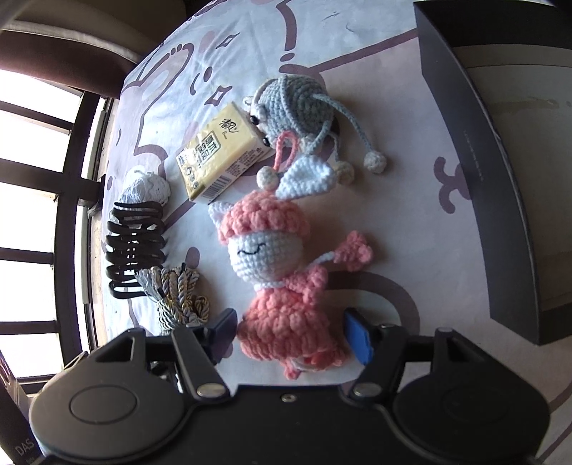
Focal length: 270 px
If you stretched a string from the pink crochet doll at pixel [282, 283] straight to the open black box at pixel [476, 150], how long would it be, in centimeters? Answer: 12
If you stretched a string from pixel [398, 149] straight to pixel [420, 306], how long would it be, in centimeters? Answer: 10
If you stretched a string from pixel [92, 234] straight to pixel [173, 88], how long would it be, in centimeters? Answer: 40
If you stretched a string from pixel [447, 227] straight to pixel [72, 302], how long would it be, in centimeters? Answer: 56
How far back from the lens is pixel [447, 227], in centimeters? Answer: 14
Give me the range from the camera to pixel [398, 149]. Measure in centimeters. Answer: 16
